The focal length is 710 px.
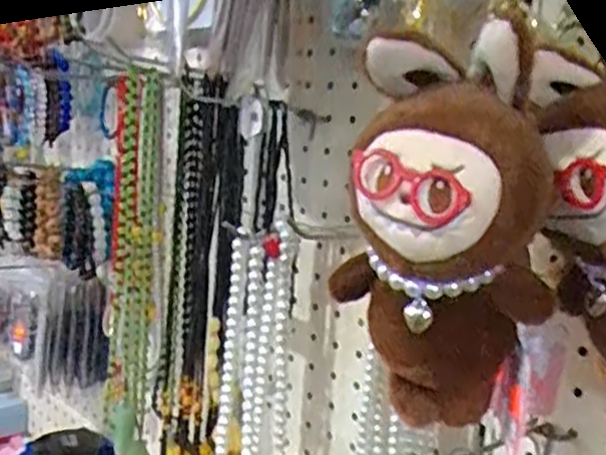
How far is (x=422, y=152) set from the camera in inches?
10.54

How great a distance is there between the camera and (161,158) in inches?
24.60

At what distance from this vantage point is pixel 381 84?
0.937 ft

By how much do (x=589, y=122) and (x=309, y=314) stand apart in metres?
0.333

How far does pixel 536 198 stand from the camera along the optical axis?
0.921 ft

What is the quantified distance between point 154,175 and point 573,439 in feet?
1.296

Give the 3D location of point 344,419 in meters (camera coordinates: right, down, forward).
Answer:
(0.032, 0.148, 0.550)

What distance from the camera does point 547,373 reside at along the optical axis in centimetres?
34.8

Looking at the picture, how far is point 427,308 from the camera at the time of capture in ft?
0.934

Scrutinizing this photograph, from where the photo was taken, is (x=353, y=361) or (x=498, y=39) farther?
(x=353, y=361)

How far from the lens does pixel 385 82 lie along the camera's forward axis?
285 millimetres

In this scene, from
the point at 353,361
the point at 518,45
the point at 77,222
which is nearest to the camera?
the point at 518,45

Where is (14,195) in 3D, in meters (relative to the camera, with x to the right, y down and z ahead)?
(-0.351, -0.038, 0.866)

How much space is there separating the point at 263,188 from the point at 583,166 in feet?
0.969

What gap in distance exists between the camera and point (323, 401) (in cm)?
57.0

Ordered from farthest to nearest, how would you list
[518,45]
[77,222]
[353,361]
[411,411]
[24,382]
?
[24,382] → [77,222] → [353,361] → [411,411] → [518,45]

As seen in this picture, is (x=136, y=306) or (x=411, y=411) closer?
(x=411, y=411)

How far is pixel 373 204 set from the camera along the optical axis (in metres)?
0.278

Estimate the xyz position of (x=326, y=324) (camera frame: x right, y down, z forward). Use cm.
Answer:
(1.8, 7.6, 55.9)

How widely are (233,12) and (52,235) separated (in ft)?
1.153

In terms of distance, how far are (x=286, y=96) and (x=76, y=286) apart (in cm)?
33.8

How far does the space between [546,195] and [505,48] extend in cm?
6.1

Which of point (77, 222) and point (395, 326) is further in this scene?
point (77, 222)
